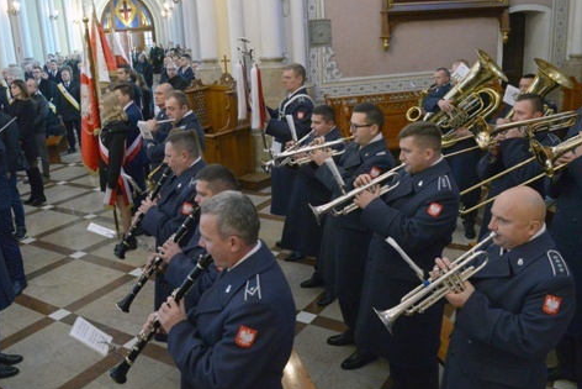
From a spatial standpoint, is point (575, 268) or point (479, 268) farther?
point (575, 268)

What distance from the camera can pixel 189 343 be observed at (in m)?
2.11

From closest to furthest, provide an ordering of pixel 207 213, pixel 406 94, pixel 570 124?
pixel 207 213, pixel 570 124, pixel 406 94

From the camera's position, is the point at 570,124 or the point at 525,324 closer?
the point at 525,324

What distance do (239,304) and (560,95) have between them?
1023 cm

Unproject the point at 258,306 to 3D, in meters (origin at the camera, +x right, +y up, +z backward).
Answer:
(-0.13, -0.43, -1.99)

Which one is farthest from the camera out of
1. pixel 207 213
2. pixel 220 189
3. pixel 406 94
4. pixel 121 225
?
pixel 406 94

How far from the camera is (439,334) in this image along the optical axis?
3.15 metres

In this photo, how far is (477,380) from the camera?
2.39 metres

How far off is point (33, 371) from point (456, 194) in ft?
11.2

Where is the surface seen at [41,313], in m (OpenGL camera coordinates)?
(-2.37, -1.12, -4.81)

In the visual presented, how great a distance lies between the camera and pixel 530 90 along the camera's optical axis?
4836 millimetres

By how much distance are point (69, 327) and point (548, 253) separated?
391 centimetres

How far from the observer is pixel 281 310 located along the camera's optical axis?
6.72ft

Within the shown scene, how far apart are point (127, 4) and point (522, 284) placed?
34.7 m

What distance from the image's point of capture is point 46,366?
4036mm

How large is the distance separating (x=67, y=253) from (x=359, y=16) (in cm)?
644

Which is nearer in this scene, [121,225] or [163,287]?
[163,287]

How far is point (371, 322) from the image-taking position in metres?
3.25

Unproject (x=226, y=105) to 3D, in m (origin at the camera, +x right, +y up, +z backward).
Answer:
(-1.10, 1.50, -8.56)

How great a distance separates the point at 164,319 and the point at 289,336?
536 mm

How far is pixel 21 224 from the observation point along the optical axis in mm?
6545

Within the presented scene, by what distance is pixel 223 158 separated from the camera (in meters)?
7.91
